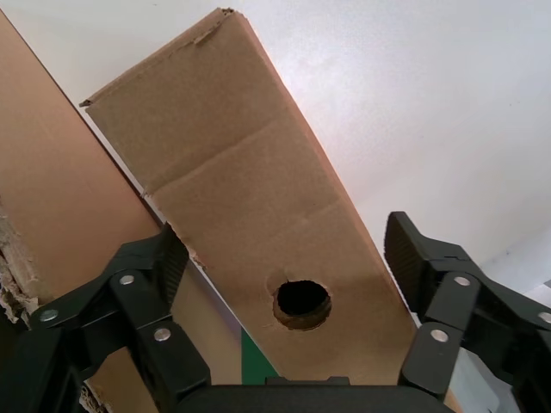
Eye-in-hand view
[request] What is the direct line distance between the small box near (245, 198) and the surface at (291, 231)?
[reply] Just about 1.9 cm.
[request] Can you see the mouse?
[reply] no
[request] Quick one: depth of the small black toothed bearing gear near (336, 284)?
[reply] I'd need a view that shows the small black toothed bearing gear, and this one doesn't.
